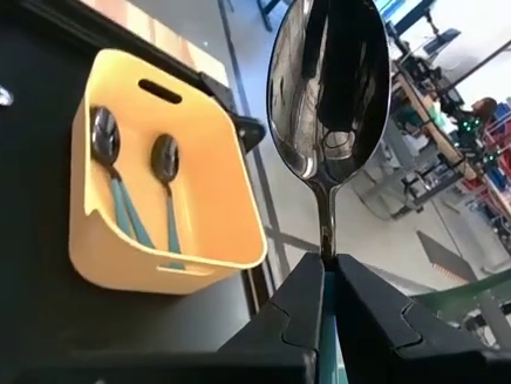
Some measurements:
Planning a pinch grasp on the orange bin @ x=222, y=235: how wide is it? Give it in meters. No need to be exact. About 0.15 meters, judging by the image.
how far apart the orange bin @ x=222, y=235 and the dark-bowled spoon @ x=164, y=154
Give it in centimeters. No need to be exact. 11 centimeters or so.
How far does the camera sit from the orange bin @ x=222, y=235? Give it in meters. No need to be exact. 0.36 meters, roughly.
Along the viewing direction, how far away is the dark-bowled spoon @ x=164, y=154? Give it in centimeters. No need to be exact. Roughly 39 centimeters.
